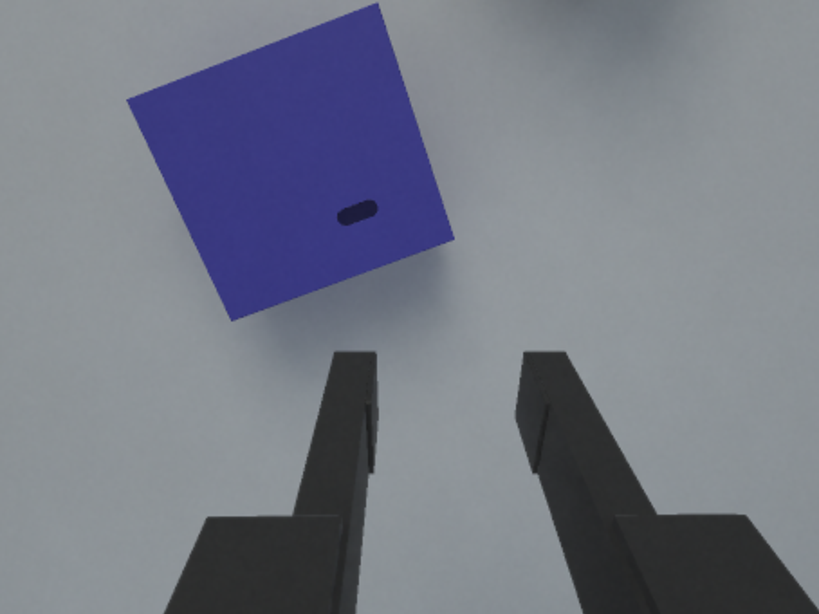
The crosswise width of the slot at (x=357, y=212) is 7 millimeters.
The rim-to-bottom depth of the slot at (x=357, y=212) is 11 millimeters.
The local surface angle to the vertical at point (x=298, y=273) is 90 degrees.
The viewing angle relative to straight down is 11 degrees.
